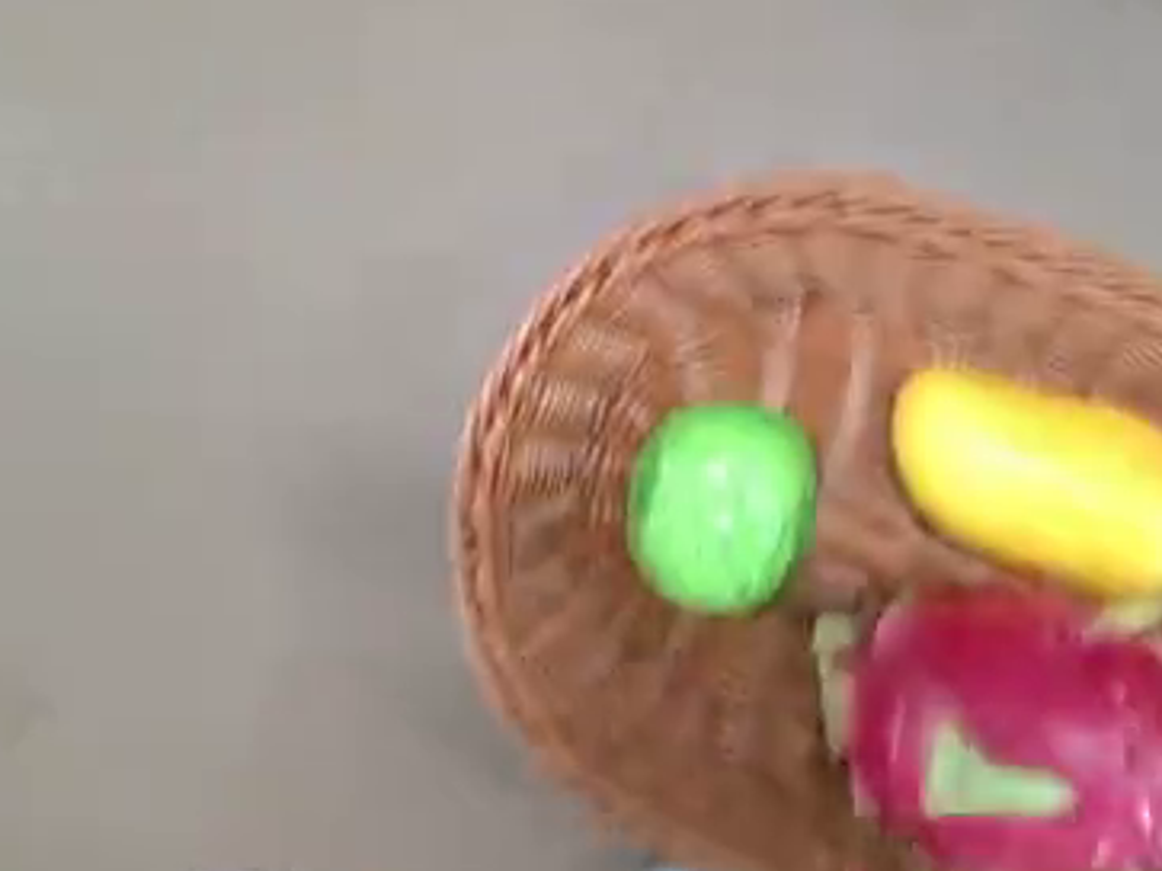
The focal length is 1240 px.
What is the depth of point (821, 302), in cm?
46.2
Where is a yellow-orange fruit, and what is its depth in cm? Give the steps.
Pixel: (1054, 478)
Endpoints: (1029, 570), (1078, 398)
Size in pixels = sqrt((1078 - 1029)**2 + (570 - 398)**2) = 179 px
Real size ~ 6.1 cm
Depth = focal length * real size / size in pixels = 1240 * 6.1 / 179 = 42.3 cm
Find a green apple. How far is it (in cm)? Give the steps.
Pixel: (721, 504)
Endpoints: (720, 405), (720, 616)
Size in pixels = 616 - 405 = 211 px
Real size ~ 7.2 cm
Depth = focal length * real size / size in pixels = 1240 * 7.2 / 211 = 42.3 cm
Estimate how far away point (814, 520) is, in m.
0.476
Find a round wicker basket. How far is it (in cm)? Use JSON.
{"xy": [597, 702], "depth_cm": 46.2}
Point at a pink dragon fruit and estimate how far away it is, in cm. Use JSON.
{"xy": [1048, 734], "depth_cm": 36.7}
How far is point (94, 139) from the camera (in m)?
0.498
